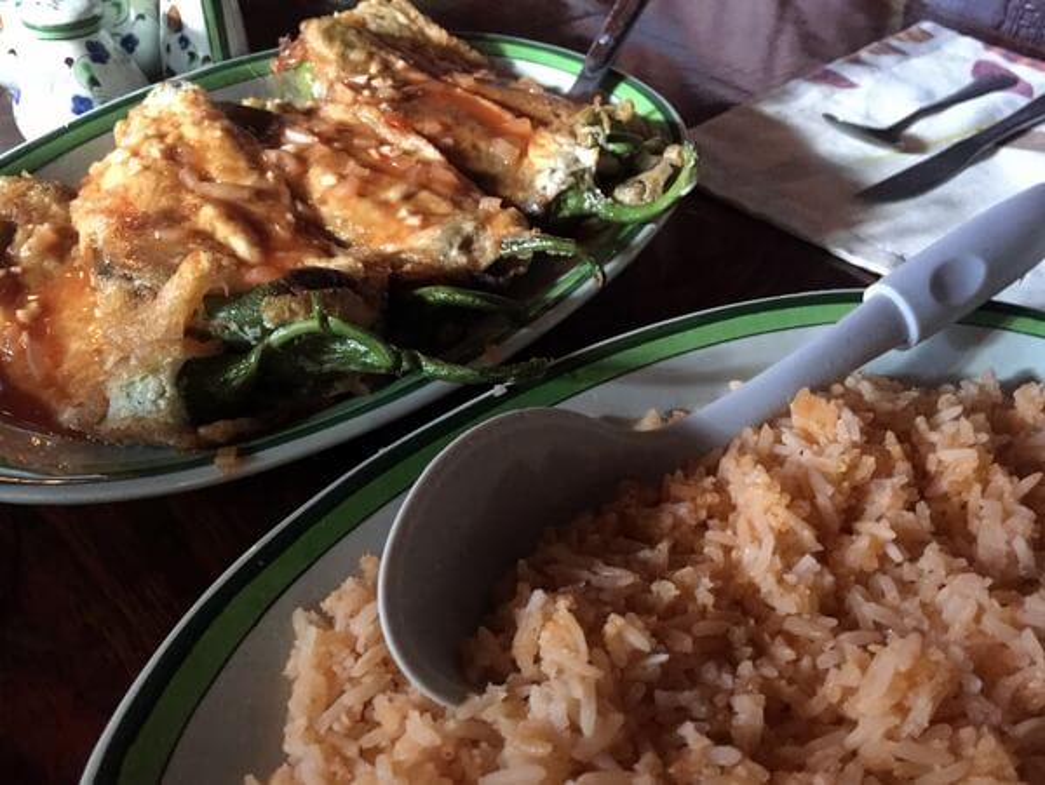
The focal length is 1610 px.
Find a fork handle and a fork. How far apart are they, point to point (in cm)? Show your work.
Fork handle: pixel (958, 98), depth ≈ 95.7 cm
Fork: pixel (923, 112), depth ≈ 94.6 cm
Offset in the image plane ≈ 2.5 cm
Depth offset = 95.7 − 94.6 = 1.1 cm
Distance = √(offset in the image plane² + depth offset²) = √(2.5² + 1.1²) = 2.7 cm
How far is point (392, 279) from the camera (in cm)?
78.3
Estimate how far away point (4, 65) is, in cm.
97.1
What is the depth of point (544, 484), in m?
0.69
